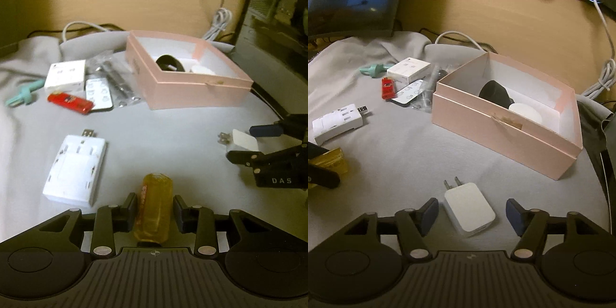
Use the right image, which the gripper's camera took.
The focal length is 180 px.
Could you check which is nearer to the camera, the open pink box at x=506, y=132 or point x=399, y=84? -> The open pink box at x=506, y=132.
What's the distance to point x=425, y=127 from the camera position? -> 23.7 centimetres.
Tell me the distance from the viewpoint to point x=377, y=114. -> 24.0 centimetres.
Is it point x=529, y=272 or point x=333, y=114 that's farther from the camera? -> Point x=333, y=114.
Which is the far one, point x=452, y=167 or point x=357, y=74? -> Point x=357, y=74.
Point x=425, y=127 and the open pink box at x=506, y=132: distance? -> 11.0 centimetres.
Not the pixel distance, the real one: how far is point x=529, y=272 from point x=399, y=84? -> 32.9 centimetres.
